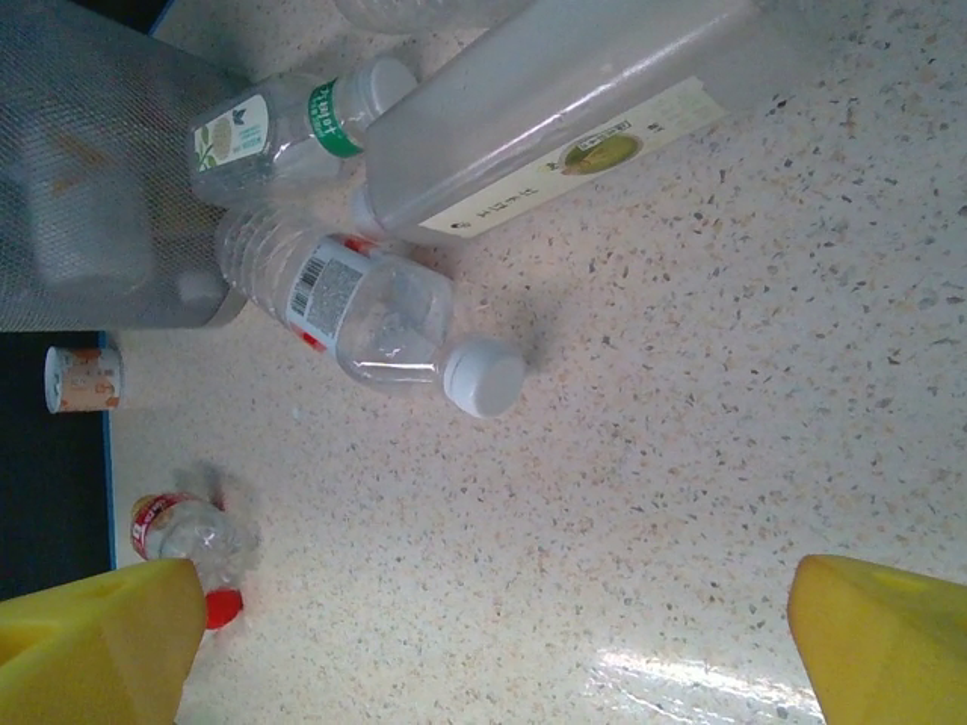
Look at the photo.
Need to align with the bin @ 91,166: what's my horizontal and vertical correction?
0.230 metres left and 0.027 metres up

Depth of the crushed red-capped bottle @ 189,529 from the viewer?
~0.431 metres

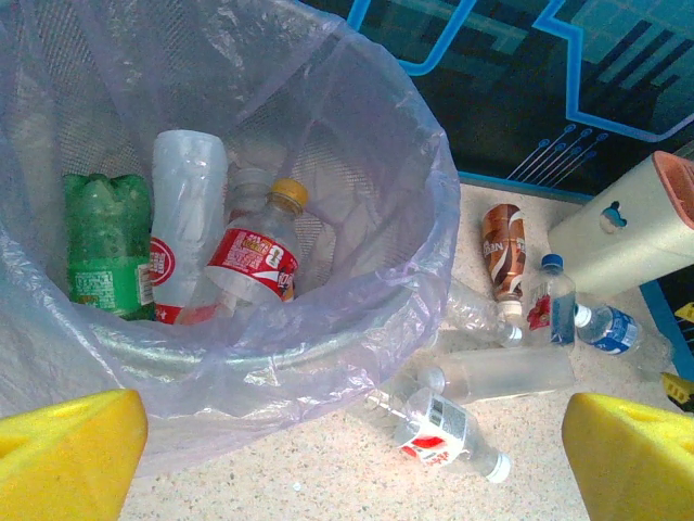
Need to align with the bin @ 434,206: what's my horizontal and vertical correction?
0.040 metres right and 0.000 metres up

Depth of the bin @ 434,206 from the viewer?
~0.212 metres

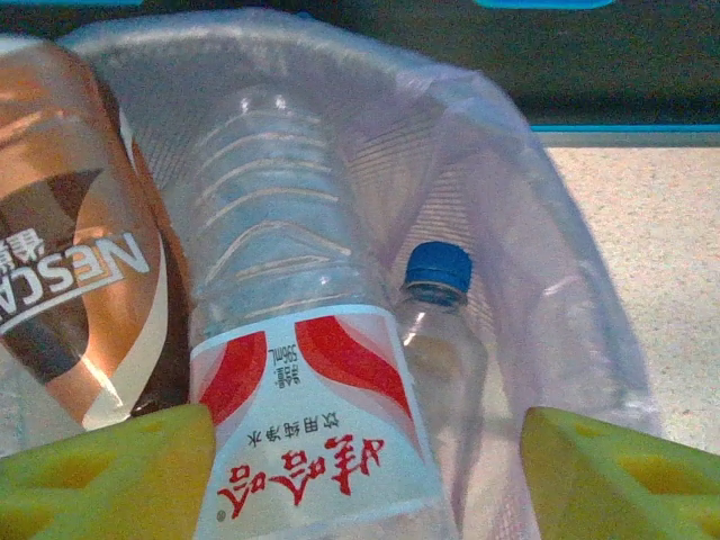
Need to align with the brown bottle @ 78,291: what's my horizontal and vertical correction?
0.075 metres left and 0.016 metres up

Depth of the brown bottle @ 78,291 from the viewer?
~0.113 metres

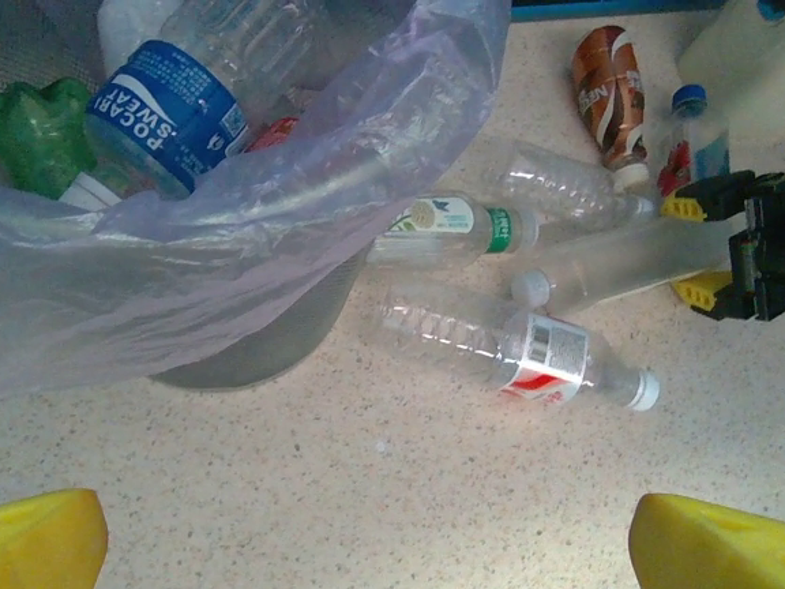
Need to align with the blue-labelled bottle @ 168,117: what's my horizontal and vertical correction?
0.087 metres left and 0.049 metres up

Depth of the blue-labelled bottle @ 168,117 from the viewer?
~0.229 metres

